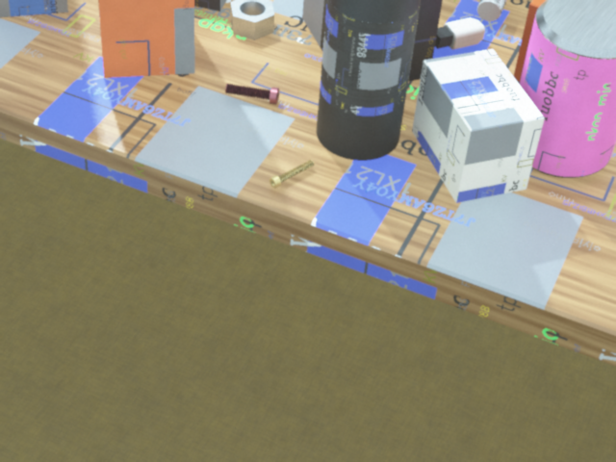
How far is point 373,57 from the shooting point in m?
0.779

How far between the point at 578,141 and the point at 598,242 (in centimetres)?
7.0

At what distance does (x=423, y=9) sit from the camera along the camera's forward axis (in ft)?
2.835

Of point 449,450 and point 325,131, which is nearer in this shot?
point 325,131

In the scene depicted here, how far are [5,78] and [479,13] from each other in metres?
0.371

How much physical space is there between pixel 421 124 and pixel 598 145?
122 mm

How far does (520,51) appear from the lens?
0.900 m

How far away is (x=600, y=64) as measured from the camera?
0.768 metres

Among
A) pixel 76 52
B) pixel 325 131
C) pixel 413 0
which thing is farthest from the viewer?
pixel 76 52

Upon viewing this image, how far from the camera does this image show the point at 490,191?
2.684 feet

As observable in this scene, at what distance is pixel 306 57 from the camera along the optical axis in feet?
3.029

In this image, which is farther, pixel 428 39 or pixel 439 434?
pixel 439 434

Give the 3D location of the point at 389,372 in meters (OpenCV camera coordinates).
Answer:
(0.118, 0.206, 1.748)

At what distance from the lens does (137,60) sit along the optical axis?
0.882 meters

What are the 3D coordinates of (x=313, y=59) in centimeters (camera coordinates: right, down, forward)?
(0.4, -13.1, 92.2)

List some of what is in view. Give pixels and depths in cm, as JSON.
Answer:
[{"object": "plug", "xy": [460, 34], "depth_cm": 93.2}, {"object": "nut", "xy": [252, 18], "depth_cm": 92.5}]

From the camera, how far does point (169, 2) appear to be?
85.2 cm

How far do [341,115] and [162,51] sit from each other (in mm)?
152
